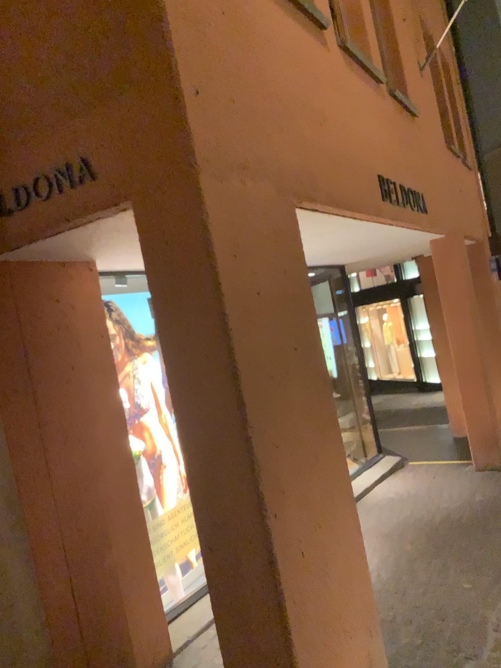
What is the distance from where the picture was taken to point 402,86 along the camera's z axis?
15.9 feet

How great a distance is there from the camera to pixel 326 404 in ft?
7.54

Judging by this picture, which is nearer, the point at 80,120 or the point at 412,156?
the point at 80,120

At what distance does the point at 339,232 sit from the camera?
408 cm

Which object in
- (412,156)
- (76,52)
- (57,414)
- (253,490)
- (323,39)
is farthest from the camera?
(412,156)

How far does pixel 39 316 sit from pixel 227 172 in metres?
1.20

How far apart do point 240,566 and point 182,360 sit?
70 cm

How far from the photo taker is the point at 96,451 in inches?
110

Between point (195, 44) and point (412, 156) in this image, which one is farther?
point (412, 156)

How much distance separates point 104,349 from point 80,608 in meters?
1.23

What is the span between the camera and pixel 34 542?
7.91 ft

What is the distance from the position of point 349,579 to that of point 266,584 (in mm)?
587

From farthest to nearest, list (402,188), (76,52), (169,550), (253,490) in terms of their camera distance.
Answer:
(402,188)
(169,550)
(76,52)
(253,490)

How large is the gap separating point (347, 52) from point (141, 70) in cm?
212

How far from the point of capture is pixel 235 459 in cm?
181

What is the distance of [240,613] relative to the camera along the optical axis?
1.85 metres

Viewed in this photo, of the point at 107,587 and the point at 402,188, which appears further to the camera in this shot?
the point at 402,188

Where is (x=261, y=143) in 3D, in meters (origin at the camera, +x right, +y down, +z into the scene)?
(0.05, -0.73, 2.23)

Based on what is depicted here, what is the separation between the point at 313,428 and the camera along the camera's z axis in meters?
2.17

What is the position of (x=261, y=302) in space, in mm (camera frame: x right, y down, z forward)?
(42, -86, 2004)

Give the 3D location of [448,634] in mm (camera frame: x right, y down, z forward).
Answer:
(1018, 1568, 2855)

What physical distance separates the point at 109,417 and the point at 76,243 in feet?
3.08

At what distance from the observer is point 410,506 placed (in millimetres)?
4891
